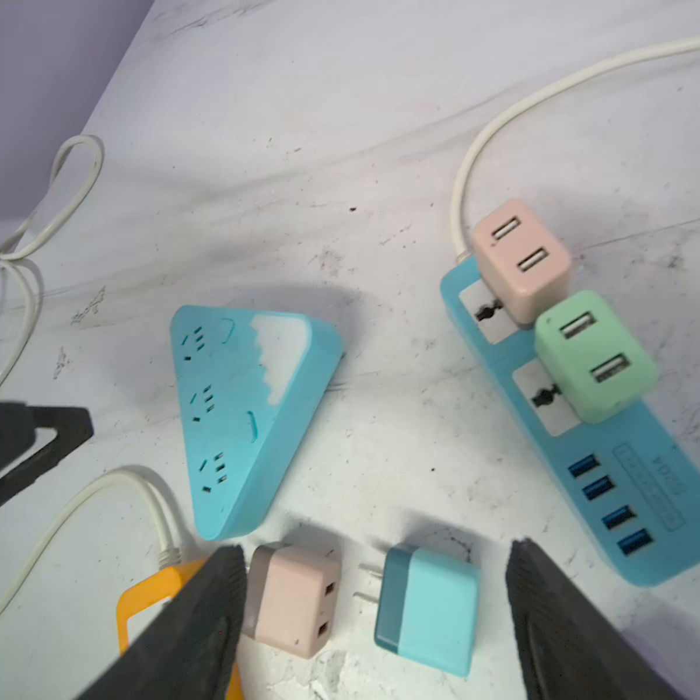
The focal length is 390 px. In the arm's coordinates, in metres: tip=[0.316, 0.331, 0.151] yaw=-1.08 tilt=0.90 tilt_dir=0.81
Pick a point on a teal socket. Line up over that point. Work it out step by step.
Teal socket: at (430, 584)
Spot straight below the gripper: (459, 528)
Offset right in the picture ≈ -0.011 m
Offset up in the picture ≈ -0.021 m
Picture right, in the arm's axes = (cos(yaw), sin(yaw)) = (cos(-1.08), sin(-1.08)) = (0.471, -0.882)
Picture up, in the arm's axes = (-sin(yaw), cos(yaw)) = (0.882, 0.471)
Move = offset right · picture right + offset up · picture up = -0.011 · (0.471, -0.882) + (-0.021) · (0.882, 0.471) = (-0.024, 0.000) m
New position = tip + move = (0.316, 0.331) + (-0.024, 0.000) = (0.292, 0.331) m
Length of the move = √((-0.024)² + 0.000²) = 0.024 m
Lined up to begin with (within 0.02 m)? 0.024 ≥ 0.02, so no
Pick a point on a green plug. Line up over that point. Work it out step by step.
Green plug: at (601, 368)
Spot straight below the gripper: (459, 528)
Offset right in the picture ≈ 0.068 m
Offset up in the picture ≈ 0.055 m
Picture right, in the arm's axes = (cos(yaw), sin(yaw)) = (cos(-1.08), sin(-1.08)) = (0.471, -0.882)
Picture up, in the arm's axes = (-sin(yaw), cos(yaw)) = (0.882, 0.471)
Move = offset right · picture right + offset up · picture up = 0.068 · (0.471, -0.882) + 0.055 · (0.882, 0.471) = (0.081, -0.034) m
New position = tip + move = (0.316, 0.331) + (0.081, -0.034) = (0.397, 0.297) m
Length of the move = √(0.081² + (-0.034)²) = 0.088 m
Lined up to begin with (within 0.02 m)? 0.088 ≥ 0.02, so no
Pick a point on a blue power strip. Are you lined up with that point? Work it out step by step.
Blue power strip: at (655, 516)
Spot straight below the gripper: (459, 528)
Offset right in the picture ≈ 0.084 m
Offset up in the picture ≈ 0.007 m
Picture right, in the arm's axes = (cos(yaw), sin(yaw)) = (cos(-1.08), sin(-1.08)) = (0.471, -0.882)
Picture up, in the arm's axes = (-sin(yaw), cos(yaw)) = (0.882, 0.471)
Move = offset right · picture right + offset up · picture up = 0.084 · (0.471, -0.882) + 0.007 · (0.882, 0.471) = (0.046, -0.071) m
New position = tip + move = (0.316, 0.331) + (0.046, -0.071) = (0.362, 0.260) m
Length of the move = √(0.046² + (-0.071)²) = 0.085 m
Lined up (within 0.02 m)? 0.085 ≥ 0.02, so no
